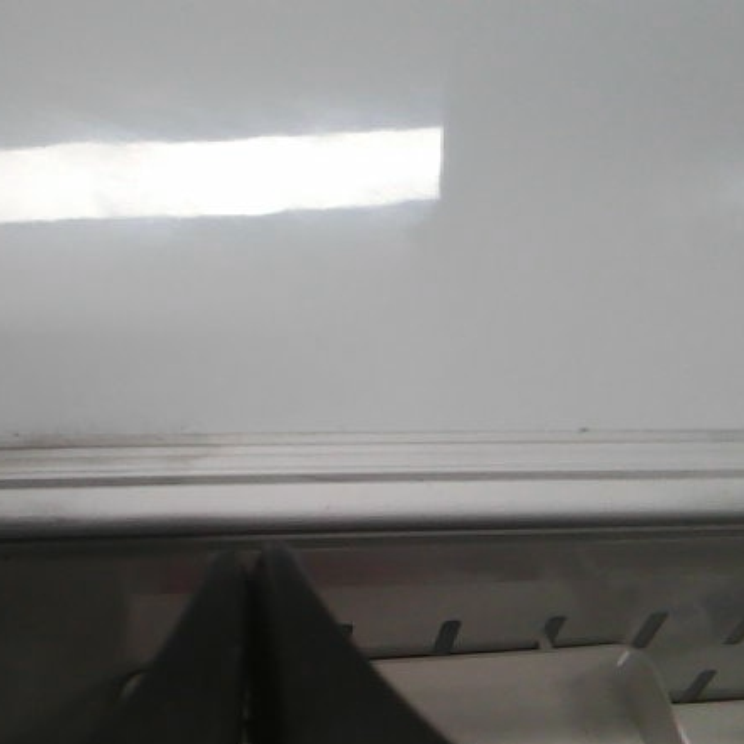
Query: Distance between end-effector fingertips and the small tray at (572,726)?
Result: The small tray at (572,726) is 258 millimetres away.
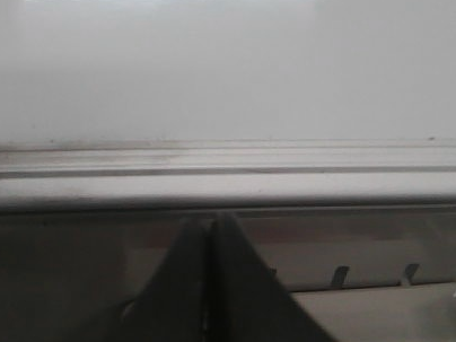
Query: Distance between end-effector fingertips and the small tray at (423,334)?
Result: The small tray at (423,334) is 259 millimetres away.
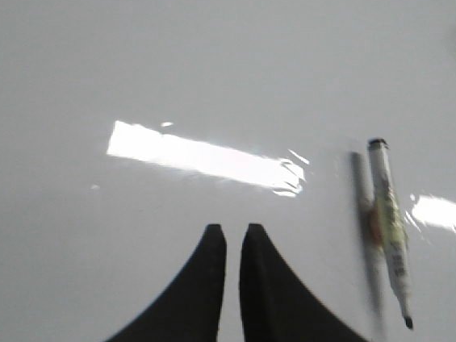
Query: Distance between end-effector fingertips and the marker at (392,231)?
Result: The marker at (392,231) is 204 millimetres away.
